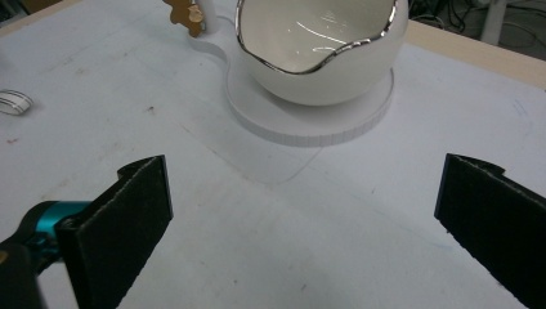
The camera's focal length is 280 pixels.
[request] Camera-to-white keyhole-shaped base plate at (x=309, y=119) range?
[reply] 242mm, roughly.
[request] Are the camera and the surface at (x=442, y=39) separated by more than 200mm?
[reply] yes
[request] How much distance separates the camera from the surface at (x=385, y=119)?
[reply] Approximately 253mm.
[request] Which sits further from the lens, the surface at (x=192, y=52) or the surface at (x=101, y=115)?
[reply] I'd go with the surface at (x=192, y=52).
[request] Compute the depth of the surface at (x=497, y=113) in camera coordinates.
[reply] Estimated at 247mm.
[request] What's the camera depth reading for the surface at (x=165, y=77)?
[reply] About 311mm.
